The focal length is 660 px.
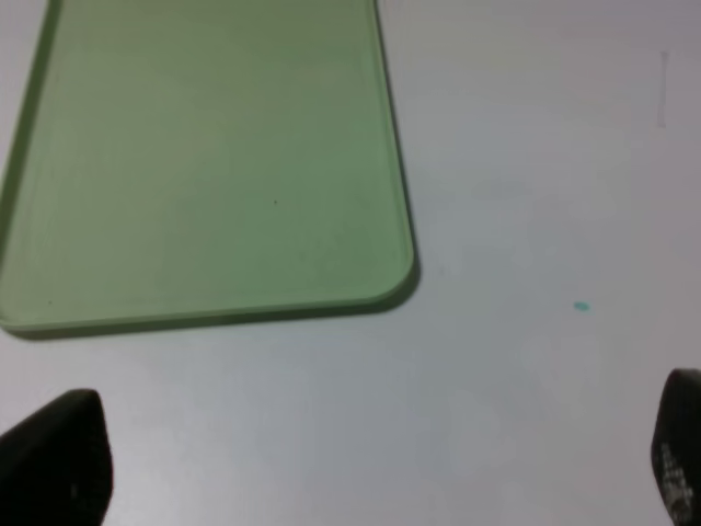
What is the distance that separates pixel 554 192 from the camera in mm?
451

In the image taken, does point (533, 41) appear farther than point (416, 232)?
Yes

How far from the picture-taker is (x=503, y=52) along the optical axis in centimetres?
52.9

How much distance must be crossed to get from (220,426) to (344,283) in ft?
0.36

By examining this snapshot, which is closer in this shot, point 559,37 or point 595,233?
point 595,233

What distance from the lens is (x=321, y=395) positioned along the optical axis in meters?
0.37

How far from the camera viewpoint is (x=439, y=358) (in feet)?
1.26

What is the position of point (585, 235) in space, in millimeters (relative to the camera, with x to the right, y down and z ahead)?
(152, -17, 431)

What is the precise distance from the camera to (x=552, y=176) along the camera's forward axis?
18.04 inches

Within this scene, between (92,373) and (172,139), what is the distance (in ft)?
0.58

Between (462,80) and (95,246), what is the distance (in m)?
0.29

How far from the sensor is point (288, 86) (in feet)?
1.66

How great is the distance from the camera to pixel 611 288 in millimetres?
409

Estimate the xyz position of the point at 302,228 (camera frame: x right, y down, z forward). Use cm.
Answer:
(-3.0, -2.1, 43.2)

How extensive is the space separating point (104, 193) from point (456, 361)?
0.842ft

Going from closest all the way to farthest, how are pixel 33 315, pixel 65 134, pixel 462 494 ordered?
pixel 462 494, pixel 33 315, pixel 65 134

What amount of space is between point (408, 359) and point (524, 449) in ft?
0.26

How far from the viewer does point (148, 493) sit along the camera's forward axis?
13.57 inches

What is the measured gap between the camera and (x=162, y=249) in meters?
0.42

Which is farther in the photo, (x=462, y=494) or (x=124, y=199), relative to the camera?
(x=124, y=199)

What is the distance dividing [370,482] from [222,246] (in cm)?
17.4

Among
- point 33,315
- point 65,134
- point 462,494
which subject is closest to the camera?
point 462,494

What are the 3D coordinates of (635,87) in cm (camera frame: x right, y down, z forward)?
(21.5, -13.0, 50.5)
